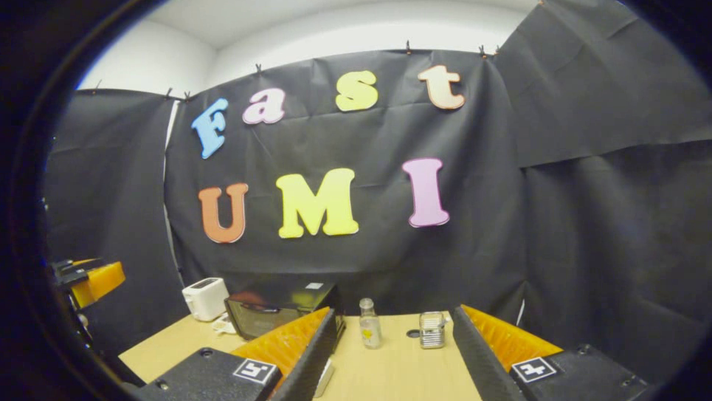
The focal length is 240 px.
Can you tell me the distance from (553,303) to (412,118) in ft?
3.373

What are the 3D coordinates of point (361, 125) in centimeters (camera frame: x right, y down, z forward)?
(1.4, -37.1, 98.5)

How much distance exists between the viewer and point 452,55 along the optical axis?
938mm

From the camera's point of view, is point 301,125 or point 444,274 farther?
point 301,125

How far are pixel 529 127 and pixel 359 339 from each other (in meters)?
1.107

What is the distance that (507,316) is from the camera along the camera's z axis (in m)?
0.796

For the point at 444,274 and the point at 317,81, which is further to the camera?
the point at 317,81

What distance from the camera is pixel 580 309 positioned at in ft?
1.334

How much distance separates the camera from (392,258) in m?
0.913

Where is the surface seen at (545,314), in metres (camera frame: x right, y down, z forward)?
(0.718, 0.492, 0.587)

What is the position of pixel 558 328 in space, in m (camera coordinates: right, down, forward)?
(0.709, 0.508, 0.482)

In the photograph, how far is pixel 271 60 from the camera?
3.598ft

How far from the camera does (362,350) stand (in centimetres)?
57.4

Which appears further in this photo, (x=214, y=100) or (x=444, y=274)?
(x=214, y=100)

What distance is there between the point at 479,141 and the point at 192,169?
146.9cm

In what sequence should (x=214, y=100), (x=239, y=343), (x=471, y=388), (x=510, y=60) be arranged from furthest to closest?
(x=214, y=100), (x=510, y=60), (x=239, y=343), (x=471, y=388)

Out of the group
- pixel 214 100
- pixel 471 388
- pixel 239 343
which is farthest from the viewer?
pixel 214 100

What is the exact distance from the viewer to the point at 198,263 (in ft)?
3.562

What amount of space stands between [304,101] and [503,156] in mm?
945

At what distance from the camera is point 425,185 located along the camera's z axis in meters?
0.898

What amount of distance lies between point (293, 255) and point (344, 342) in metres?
0.488

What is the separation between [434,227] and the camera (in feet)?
2.932

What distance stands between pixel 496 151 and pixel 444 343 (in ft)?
2.832
